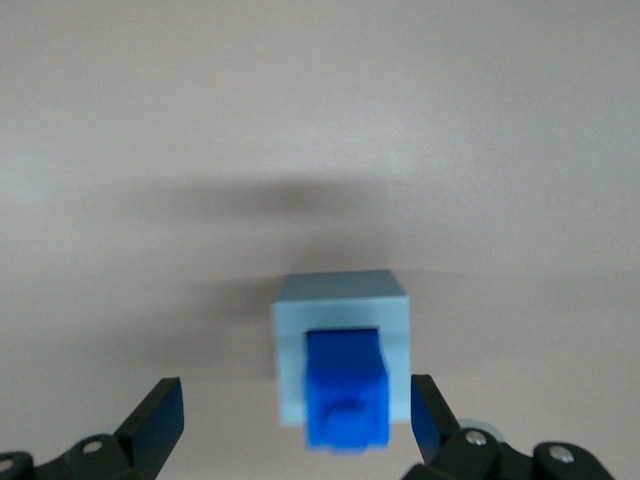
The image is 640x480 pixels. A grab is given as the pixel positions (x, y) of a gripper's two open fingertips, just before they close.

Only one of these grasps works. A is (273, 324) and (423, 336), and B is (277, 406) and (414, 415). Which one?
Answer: B

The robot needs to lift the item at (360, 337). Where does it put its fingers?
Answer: [[269, 385], [419, 395]]

